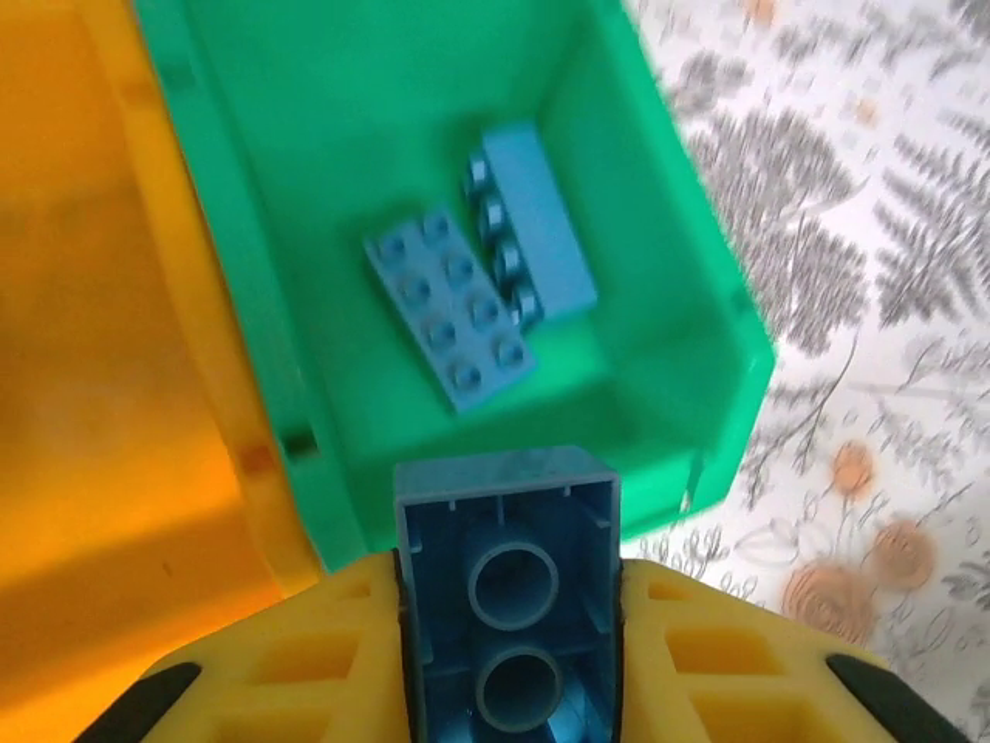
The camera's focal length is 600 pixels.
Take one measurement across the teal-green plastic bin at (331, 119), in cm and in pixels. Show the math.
Actual size ≈ 11.9 cm
Edge pixels: (239, 316), (692, 168)
Apparent size = sqrt((692 - 239)^2 + (316 - 168)^2) = 477 px
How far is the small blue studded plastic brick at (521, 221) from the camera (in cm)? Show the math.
Actual size ≈ 6.5 cm
Edge pixels: (488, 133), (558, 318)
Apparent size = sqrt((558 - 488)^2 + (318 - 133)^2) = 198 px
Distance from the camera = focal length * actual size / apparent size = 600 * 6.5 / 198 = 19.7 cm
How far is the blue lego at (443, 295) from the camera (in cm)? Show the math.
Actual size ≈ 6.2 cm
Edge pixels: (403, 225), (497, 389)
Apparent size = sqrt((497 - 403)^2 + (389 - 225)^2) = 189 px
Distance from the camera = focal length * actual size / apparent size = 600 * 6.2 / 189 = 19.7 cm
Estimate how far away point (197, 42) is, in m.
0.145
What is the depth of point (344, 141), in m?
0.218
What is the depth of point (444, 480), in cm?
7.9
